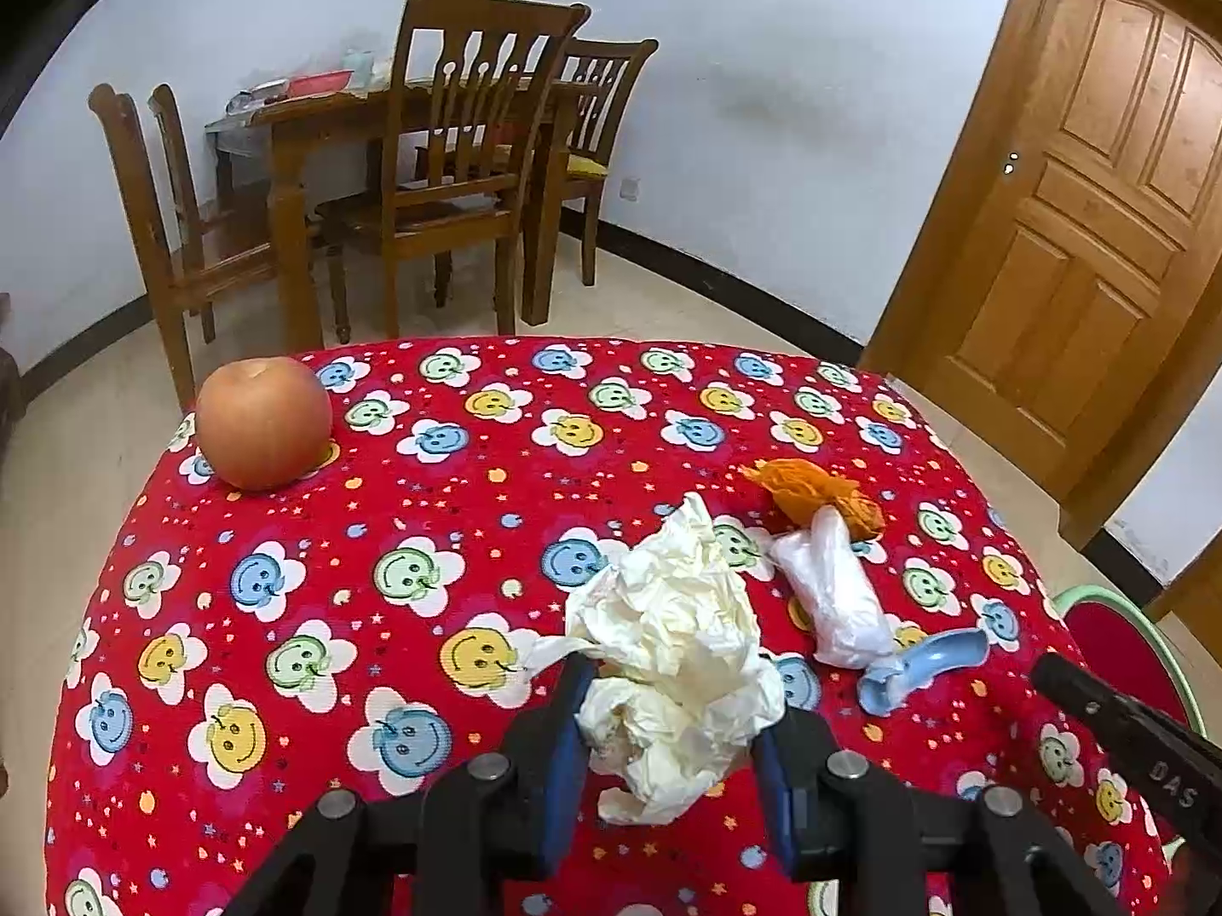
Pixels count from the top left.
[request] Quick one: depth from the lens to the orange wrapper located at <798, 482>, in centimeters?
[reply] 22.7
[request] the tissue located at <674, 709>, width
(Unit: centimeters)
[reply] 3.6
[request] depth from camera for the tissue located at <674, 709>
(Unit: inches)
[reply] 3.7
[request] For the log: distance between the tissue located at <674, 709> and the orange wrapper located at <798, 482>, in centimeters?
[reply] 15.4
